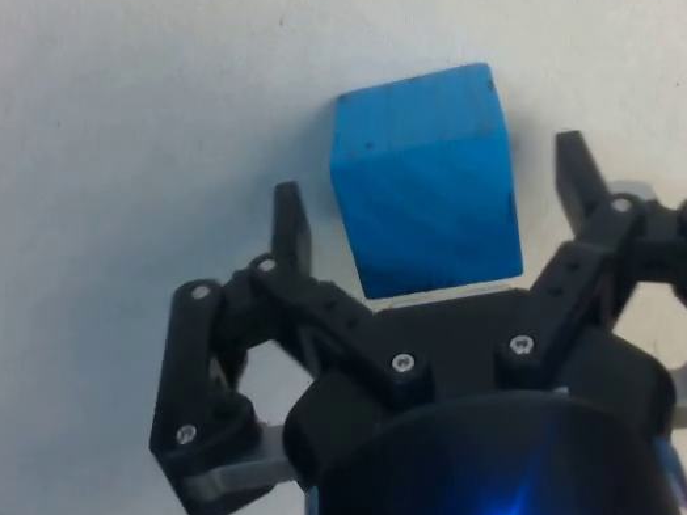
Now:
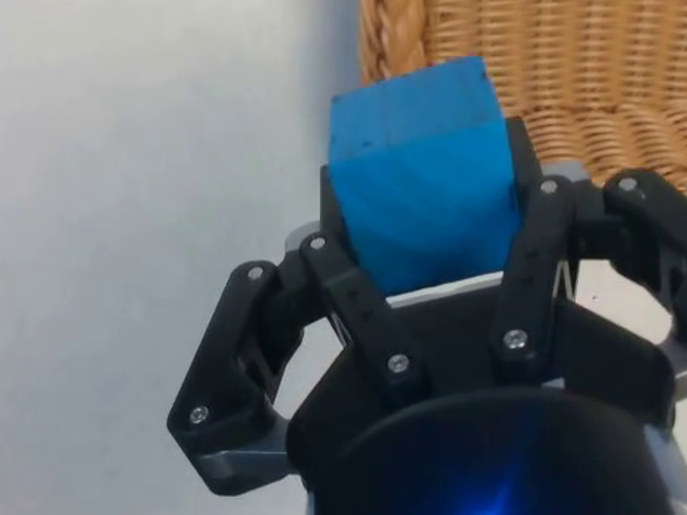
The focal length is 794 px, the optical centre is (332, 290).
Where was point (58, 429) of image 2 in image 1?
[59, 260]
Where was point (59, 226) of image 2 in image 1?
out of view
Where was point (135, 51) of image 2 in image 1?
out of view
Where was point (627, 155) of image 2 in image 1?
out of view
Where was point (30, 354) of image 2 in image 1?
[47, 112]
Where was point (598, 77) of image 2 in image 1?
out of view
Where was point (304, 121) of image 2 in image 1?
out of view
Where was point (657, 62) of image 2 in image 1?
out of view
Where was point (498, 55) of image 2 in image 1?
out of view
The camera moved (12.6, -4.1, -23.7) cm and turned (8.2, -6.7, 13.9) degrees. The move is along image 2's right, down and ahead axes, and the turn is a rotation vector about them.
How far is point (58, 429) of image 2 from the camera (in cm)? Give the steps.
In image 1: (59, 260)
Lens distortion: small
Without the rotation = (59, 260) rotated by (-8.2, 6.7, -13.9) degrees = (171, 426)
Shift in x = 171 − 58 = 113 px
Pixels from centre = 171 − 332 = -161 px
Depth = (focal length × move right − pixels from centre × move ahead) ÷ shift = (794 × 12.6 − (-161) × (-23.7)) ÷ 113 = (10004.4 − 3815.7) ÷ 113 = 6188.7 ÷ 113 = 54.8 cm
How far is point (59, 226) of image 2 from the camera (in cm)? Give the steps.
In image 1: out of view, so can't triangulate
Depth ≈ 47.9 cm
